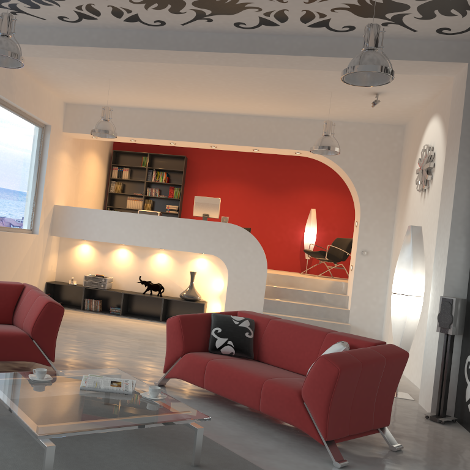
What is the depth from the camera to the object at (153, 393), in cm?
353.2
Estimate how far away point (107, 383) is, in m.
3.648
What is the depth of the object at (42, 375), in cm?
365.2
